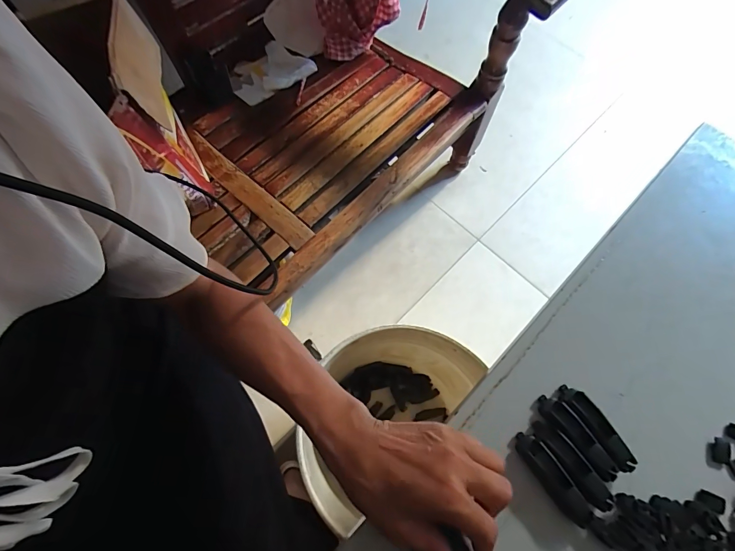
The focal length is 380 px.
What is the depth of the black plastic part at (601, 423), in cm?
31.6
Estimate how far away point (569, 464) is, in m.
0.298
